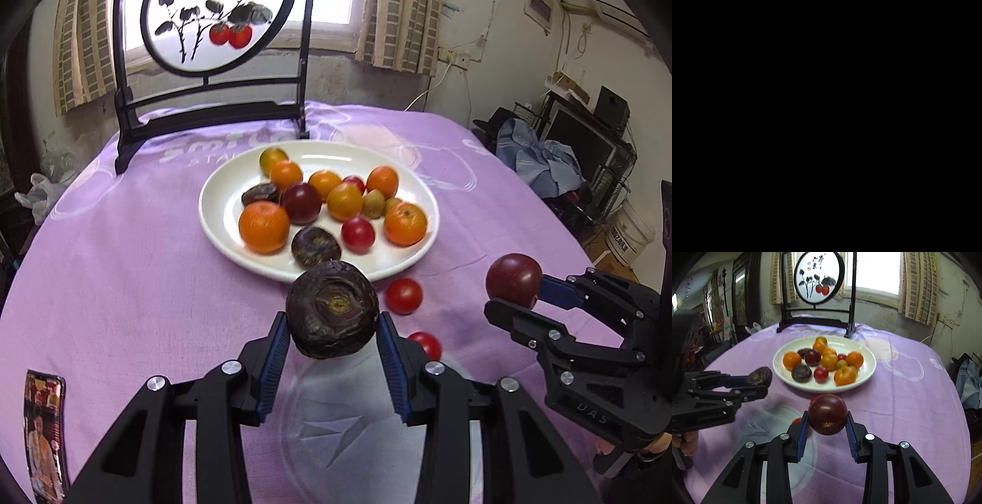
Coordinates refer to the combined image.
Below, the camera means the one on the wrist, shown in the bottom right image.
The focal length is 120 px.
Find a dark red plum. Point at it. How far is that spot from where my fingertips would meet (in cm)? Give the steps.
Where the fingertips would meet: at (828, 416), depth ~ 12.9 cm
Dark red plum: at (827, 413), depth ~ 9.7 cm
Forward = object depth - fingertip depth = 9.7 - 12.9 = -3.2 cm
Right of the fingertips ~ -0.1 cm
Down from the fingertips ~ -1.2 cm
Straight-line distance = sqrt(forward**2 + right**2 + down**2) = sqrt((-3.2)**2 + (-0.1)**2 + (-1.2)**2) = 3.4 cm
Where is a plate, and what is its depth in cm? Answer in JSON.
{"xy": [867, 360], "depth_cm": 29.5}
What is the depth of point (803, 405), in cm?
21.5
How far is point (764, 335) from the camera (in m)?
0.47
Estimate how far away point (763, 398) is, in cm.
14.8
